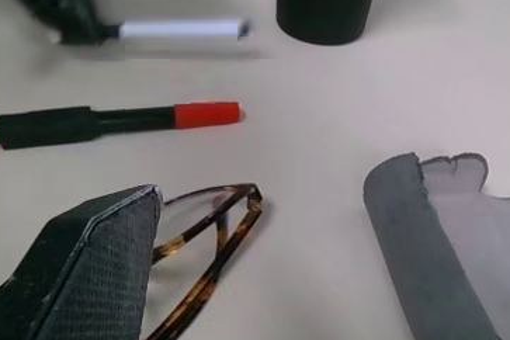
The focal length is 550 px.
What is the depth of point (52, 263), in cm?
6.7
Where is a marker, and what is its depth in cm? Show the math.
Location: (62, 125)
Edge pixels: (81, 108), (84, 141)
Size in the image = √((84 − 81)² + (141 − 108)²) = 33 px
True size ≈ 1.6 cm
Distance from the camera = focal length × true size ÷ size in the image = 550 × 1.6 ÷ 33 = 26.7 cm
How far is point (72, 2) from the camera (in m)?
0.293
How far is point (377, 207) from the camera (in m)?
0.228
